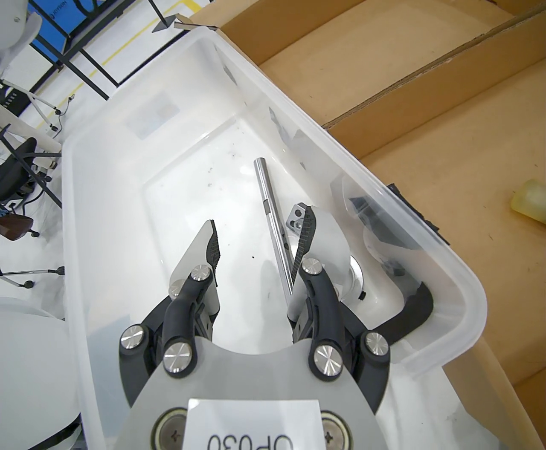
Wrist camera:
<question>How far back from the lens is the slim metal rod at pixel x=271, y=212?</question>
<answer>Roughly 8.1 in.</answer>
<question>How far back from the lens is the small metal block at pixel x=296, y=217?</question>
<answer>Roughly 7.6 in.</answer>
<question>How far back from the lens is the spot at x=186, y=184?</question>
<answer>Roughly 10.5 in.</answer>
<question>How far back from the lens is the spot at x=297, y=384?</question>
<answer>Roughly 2.1 in.</answer>
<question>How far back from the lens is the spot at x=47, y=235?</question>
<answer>Roughly 65.1 in.</answer>
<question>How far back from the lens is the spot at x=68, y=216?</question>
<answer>Roughly 7.2 in.</answer>
